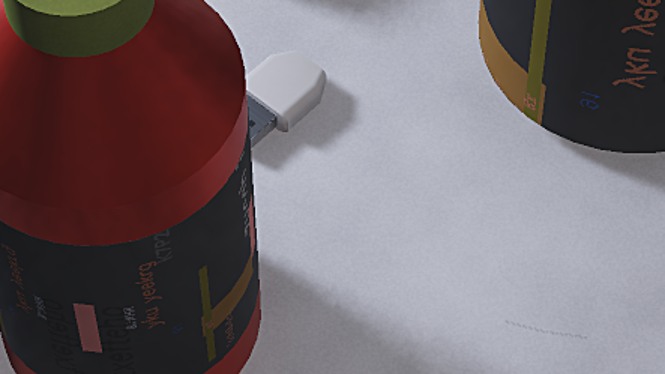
Of the point at <209, 301> and the USB stick at <282, 92>, the one in front from the camera's view is the point at <209, 301>.
Between the bottle at <107, 171> and the point at <344, 272>, the one that comes first in depth is the bottle at <107, 171>.
In this photo, of the point at <625, 105> and the point at <84, 60>, the more distant one is the point at <625, 105>.
The USB stick at <282, 92> and the bottle at <107, 171> sit about 13.2cm from each other.
The segment joining the point at <230, 298> and the point at <344, 272> has a length of 5.4cm.
The point at <230, 298> appears at a camera distance of 49.0cm.
Measured from the camera, the point at <41, 32> is 41.6cm away.
